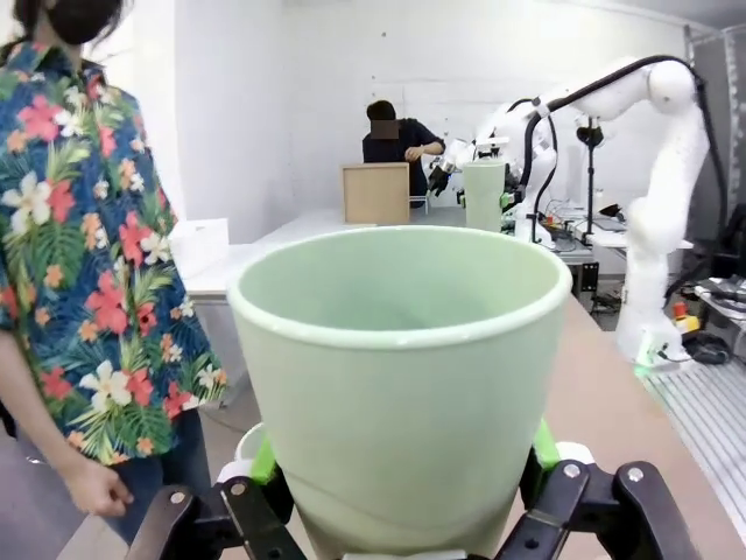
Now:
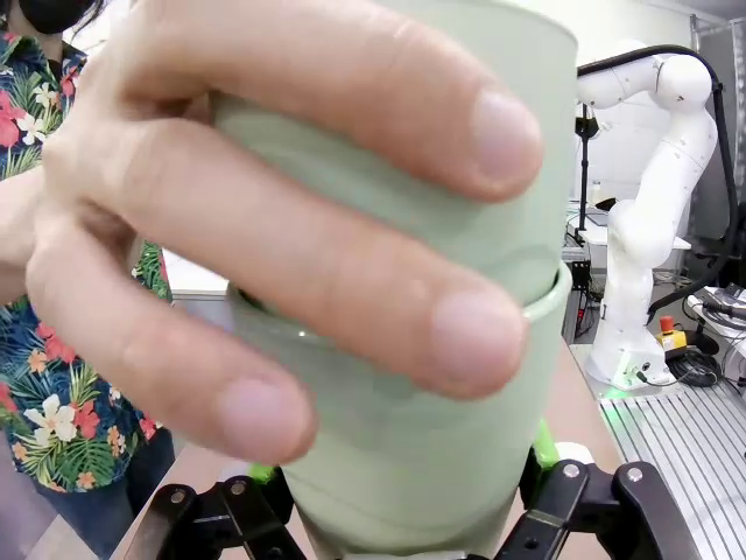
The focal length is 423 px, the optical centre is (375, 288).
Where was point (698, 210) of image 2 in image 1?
[695, 214]
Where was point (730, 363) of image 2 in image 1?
[738, 342]
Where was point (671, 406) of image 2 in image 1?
[690, 380]
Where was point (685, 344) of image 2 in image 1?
[698, 327]
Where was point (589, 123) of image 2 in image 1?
[594, 132]
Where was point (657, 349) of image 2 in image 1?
[674, 331]
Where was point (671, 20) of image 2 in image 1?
[665, 31]
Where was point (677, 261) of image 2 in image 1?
[679, 261]
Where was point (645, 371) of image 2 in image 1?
[664, 350]
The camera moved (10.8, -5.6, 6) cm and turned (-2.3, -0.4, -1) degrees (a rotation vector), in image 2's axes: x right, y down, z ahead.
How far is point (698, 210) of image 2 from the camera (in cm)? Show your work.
Same point in image 1: (695, 214)
Lens distortion: too large to triangulate
Estimated depth ≈ 323.4 cm
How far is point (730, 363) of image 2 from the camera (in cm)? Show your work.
Same point in image 1: (738, 342)
Lens distortion: too large to triangulate
Estimated depth ≈ 79.1 cm
